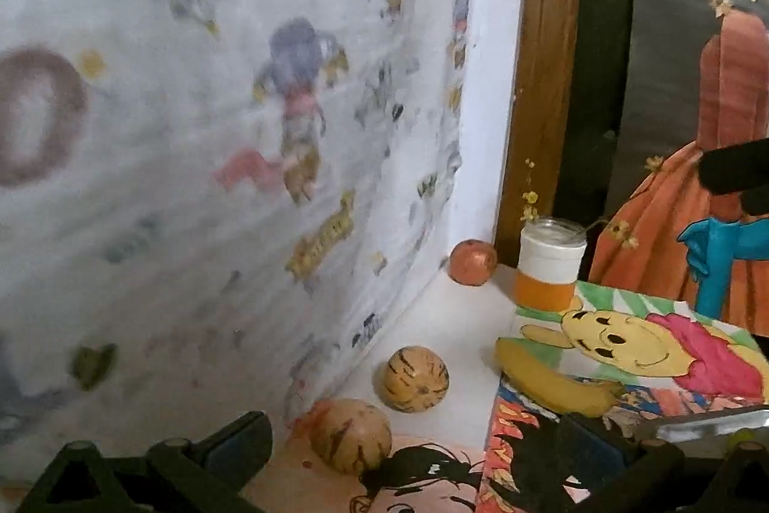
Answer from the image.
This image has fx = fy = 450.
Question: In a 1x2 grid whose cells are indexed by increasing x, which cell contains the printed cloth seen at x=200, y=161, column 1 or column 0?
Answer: Column 0

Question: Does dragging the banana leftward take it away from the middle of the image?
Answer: No

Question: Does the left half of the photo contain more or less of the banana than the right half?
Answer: Less

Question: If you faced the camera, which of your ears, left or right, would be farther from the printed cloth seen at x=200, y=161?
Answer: Left

